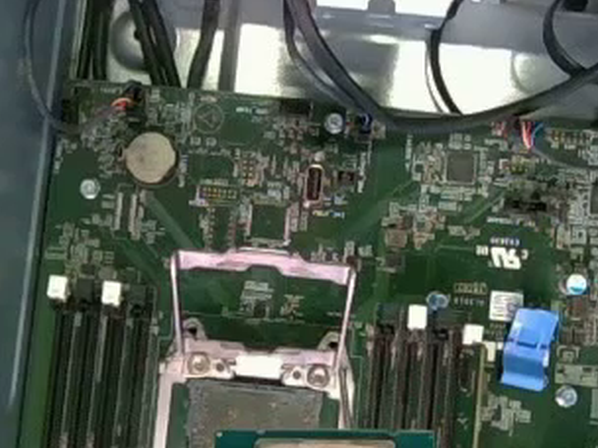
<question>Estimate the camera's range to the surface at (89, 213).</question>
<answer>0.309 meters</answer>
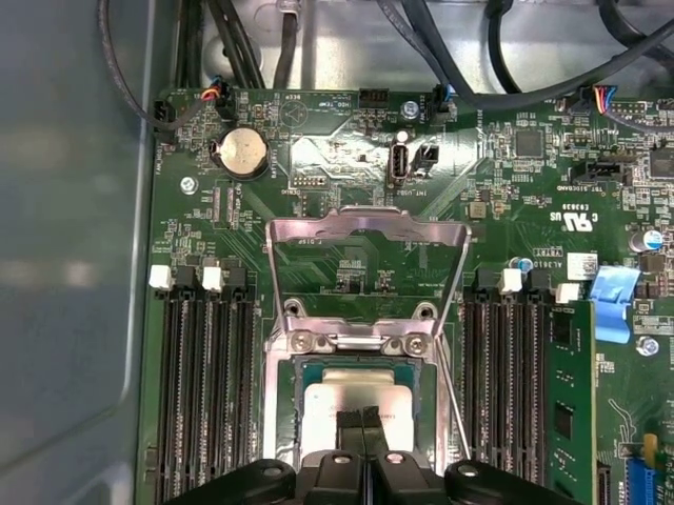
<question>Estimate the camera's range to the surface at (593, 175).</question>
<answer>0.172 meters</answer>
